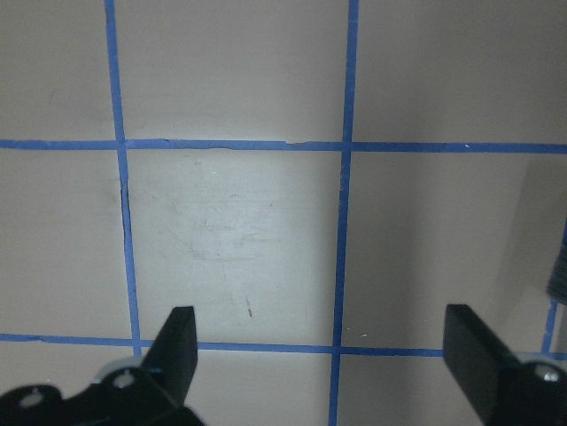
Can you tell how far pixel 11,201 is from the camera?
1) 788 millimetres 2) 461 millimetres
2
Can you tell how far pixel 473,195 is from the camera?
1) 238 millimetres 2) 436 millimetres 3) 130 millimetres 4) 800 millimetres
2
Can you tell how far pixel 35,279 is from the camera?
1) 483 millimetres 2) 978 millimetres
1
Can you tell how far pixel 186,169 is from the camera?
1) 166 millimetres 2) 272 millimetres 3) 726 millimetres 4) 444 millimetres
4
